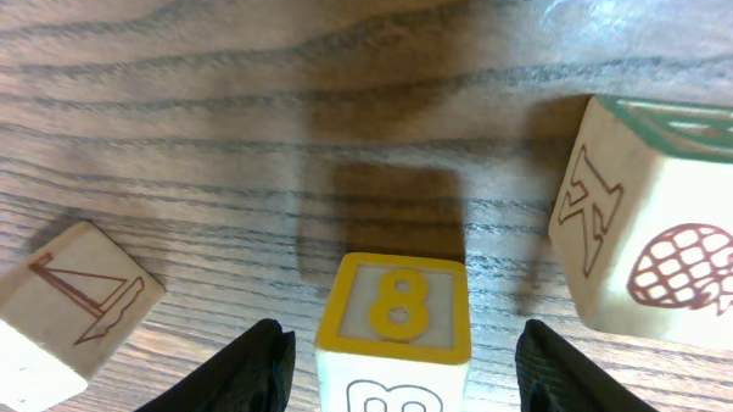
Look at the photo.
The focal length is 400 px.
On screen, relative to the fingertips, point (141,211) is higher.
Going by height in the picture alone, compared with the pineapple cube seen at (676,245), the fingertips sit lower.
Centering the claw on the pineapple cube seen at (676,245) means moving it 0.039 m right and 0.044 m up.
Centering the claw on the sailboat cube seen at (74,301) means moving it 0.074 m left and 0.010 m up.
